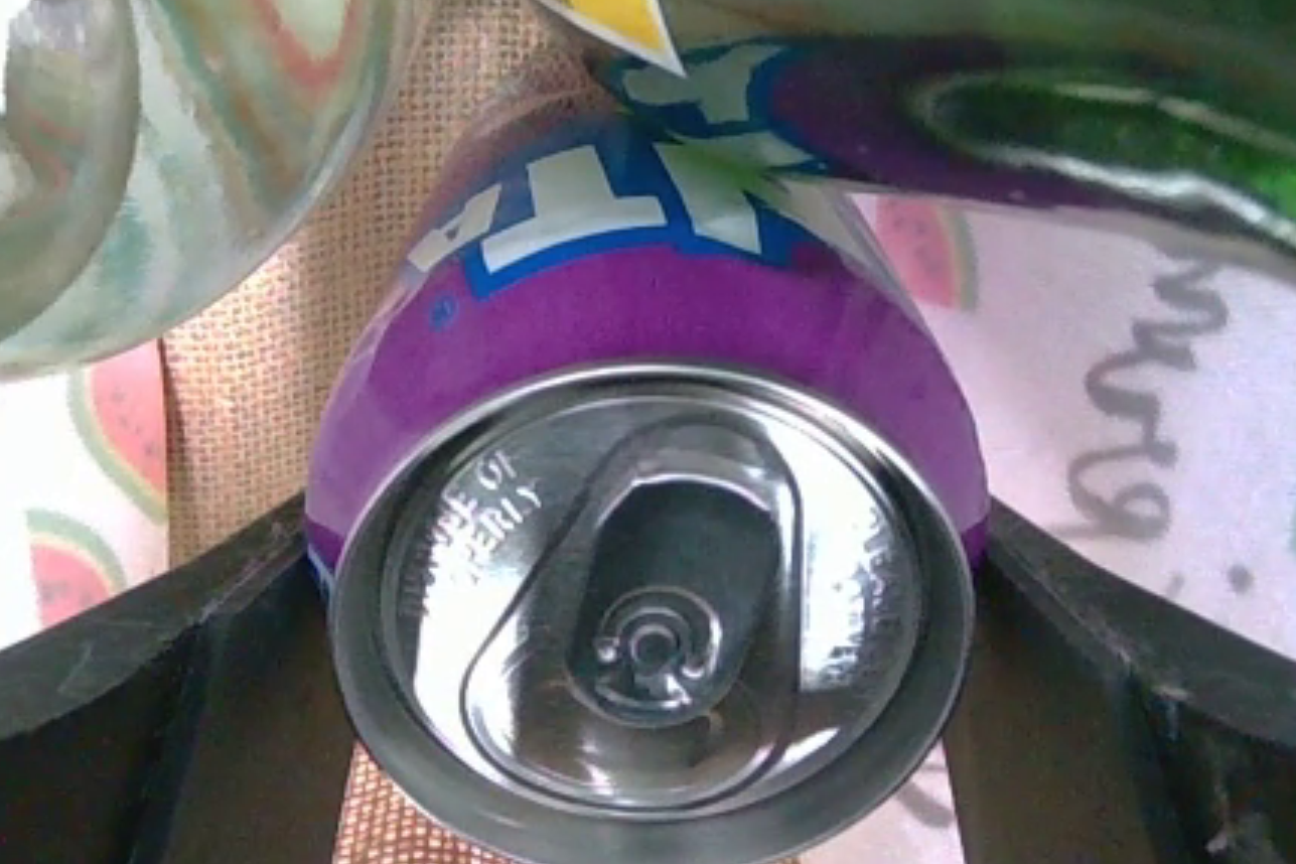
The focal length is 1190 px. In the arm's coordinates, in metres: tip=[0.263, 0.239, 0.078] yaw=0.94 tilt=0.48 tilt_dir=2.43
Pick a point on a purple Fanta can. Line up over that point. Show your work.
Purple Fanta can: at (644, 487)
Where the gripper would land: (649, 494)
Gap right in the image ≈ -0.001 m
Gap up in the image ≈ 0.027 m
Image right, in the arm's axes = (cos(yaw), sin(yaw)) = (cos(0.94), sin(0.94)) = (0.590, 0.808)
Image up, in the arm's axes = (-sin(yaw), cos(yaw)) = (-0.808, 0.590)
Move = gap right × image right + gap up × image up = -0.001 × (0.590, 0.808) + 0.027 × (-0.808, 0.590) = (-0.022, 0.015) m
New position = tip + move = (0.263, 0.239) + (-0.022, 0.015) = (0.241, 0.254) m
Distance to move = √((-0.022)² + 0.015²) = 0.027 m
Lined up already (within 0.02 m)? 0.027 ≥ 0.02, so no
